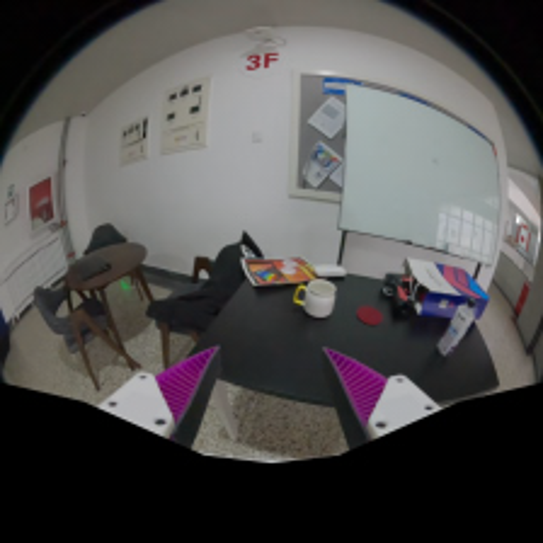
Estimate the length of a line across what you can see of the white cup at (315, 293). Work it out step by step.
Real size ≈ 11.1 cm
Edges: (315, 279), (315, 316)
Size in the image = 316 − 279 = 37 px
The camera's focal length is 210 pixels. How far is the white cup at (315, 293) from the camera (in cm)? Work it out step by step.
Distance = focal length × real size ÷ size in the image = 210 × 11.1 ÷ 37 = 63.0 cm
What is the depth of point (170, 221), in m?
1.916
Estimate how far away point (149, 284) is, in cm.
222.1
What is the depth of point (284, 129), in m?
1.296
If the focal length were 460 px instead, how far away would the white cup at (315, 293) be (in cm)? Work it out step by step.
Distance = focal length × real size ÷ size in the image = 460 × 11.1 ÷ 37 = 138.0 cm
